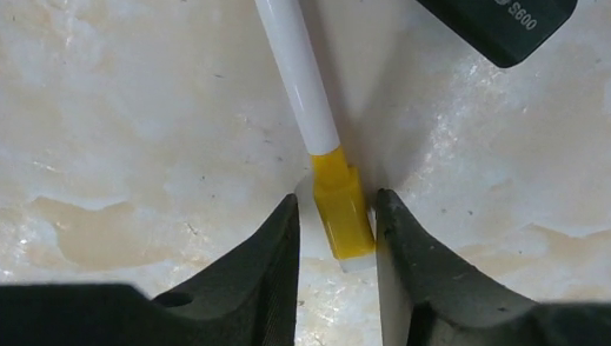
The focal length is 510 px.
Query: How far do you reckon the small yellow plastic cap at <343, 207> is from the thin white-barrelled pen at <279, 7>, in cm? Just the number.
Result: 5.7
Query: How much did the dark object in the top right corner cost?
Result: The photo doesn't show its price, so I can't tell.
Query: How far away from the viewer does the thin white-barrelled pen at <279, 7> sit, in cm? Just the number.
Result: 11.4
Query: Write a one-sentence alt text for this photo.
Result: Two black gripper fingers sit on either side of the yellow end of a white stick on a pale, mottled surface.
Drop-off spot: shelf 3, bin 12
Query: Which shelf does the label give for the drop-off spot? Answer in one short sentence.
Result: The label gives shelf 3.
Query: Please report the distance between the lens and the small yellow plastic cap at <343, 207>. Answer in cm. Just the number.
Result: 14.1
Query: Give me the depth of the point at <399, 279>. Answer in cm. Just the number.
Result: 8.8
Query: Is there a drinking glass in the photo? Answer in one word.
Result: No
